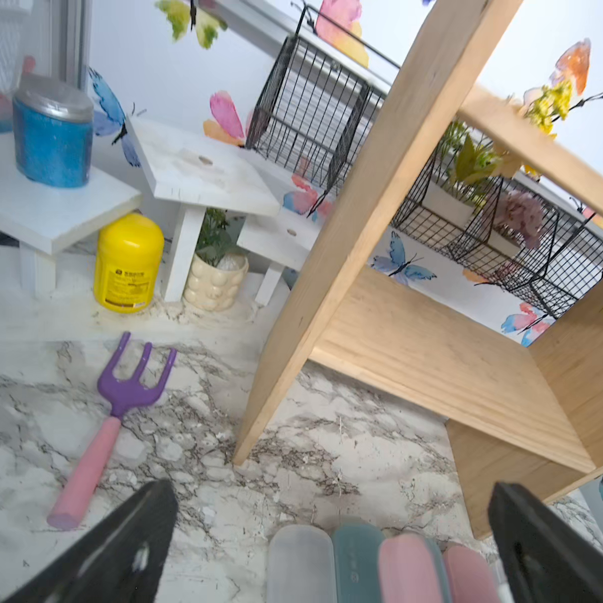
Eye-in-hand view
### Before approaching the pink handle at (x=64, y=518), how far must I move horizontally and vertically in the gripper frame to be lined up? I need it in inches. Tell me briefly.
You'd move 9.4 in left and 8.1 in down.

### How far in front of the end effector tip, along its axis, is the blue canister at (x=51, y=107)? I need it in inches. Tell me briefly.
The blue canister at (x=51, y=107) is 12.1 in ahead.

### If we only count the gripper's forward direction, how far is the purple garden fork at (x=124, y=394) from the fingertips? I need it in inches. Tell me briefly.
Looks like 10.1 in.

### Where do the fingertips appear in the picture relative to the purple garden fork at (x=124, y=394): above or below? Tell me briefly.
In the picture, the fingertips are below the purple garden fork at (x=124, y=394).

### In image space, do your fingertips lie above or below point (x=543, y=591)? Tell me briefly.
The fingertips appear above point (x=543, y=591) in the shot.

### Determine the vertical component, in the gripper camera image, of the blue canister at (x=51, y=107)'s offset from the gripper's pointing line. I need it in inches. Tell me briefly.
Go 4.0 in up.

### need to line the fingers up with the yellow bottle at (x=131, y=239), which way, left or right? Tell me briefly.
Going by the photo, left.

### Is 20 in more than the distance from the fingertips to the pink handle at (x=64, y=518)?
yes

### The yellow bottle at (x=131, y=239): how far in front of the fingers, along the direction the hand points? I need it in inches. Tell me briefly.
Around 13.5 in forward.

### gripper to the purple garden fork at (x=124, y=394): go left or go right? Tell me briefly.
Hmm, left.

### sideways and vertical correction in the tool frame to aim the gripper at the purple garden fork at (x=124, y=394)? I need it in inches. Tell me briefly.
It's 9.9 in left and 7.2 in down.

